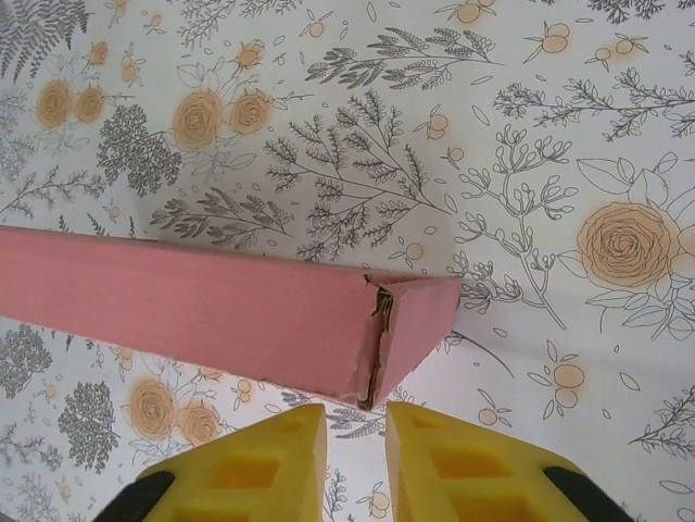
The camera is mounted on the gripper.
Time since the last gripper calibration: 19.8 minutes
Camera-to-paper box at x=186, y=310 range? Answer in a sentence.
From the lens, the paper box at x=186, y=310 is about 0.125 m away.
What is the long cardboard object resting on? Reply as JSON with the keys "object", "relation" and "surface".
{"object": "long cardboard object", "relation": "on", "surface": "floral-patterned cloth or sheet"}
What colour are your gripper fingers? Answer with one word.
Yellow
Let me check the distance from pixel x=343, y=250 to pixel x=628, y=189. Answer in a sentence.
Measured point to point, pixel x=343, y=250 and pixel x=628, y=189 are 0.142 m apart.
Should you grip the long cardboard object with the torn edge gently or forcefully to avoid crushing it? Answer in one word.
Gently
how far apart pixel x=85, y=199 and the paper box at x=186, y=310
Answer in a sentence.
The estimated distance from the paper box at x=186, y=310 to pixel x=85, y=199 is 0.251 m.
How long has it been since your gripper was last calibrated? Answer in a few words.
19.8 minutes
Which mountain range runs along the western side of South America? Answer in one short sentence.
The Andes run along the western side of South America.
